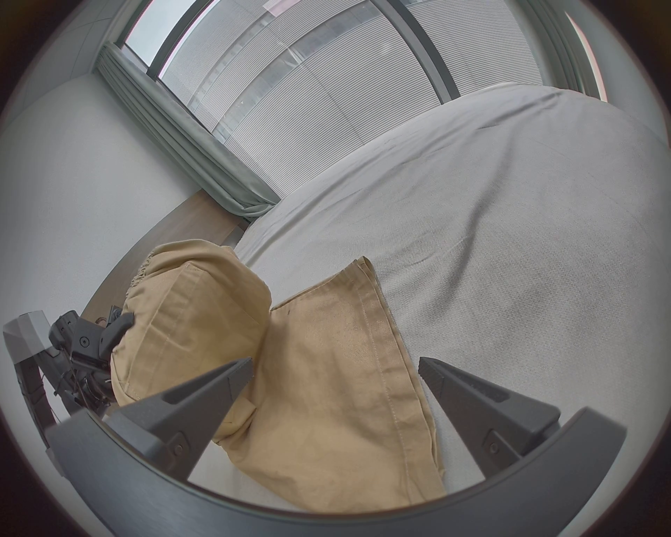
Q1. By how much does the camera's distance to the spot at pixel column 241, row 144 exceed its distance to the spot at pixel column 299, row 342? Tell me briefly.
A1. Just about 0.821 m.

Q2. need distance the spot at pixel column 192, row 157 to the spot at pixel column 331, row 260
Tell me briefly.
A2. Close to 1.342 m.

Q3. I need the depth offset of the spot at pixel column 192, row 157 relative to the spot at pixel column 427, row 337, please. Tell me briefly.
A3. 0.764 m more distance.

Q4. Camera-to-spot at pixel column 356, row 375 range? Tell me briefly.
A4. About 0.153 m.

Q5. What's the range from the camera to the spot at pixel column 331, row 260? Tell me briefly.
A5. Roughly 0.304 m.

Q6. Tell me how far it is between the spot at pixel column 427, row 337 and the spot at pixel column 299, row 342. Tell me briefly.
A6. 0.156 m or so.

Q7. Compute the norm of the vector from the spot at pixel column 373, row 147 to the spot at pixel column 241, row 144. Tell me briefly.
A7. Best guess: 0.960 m.

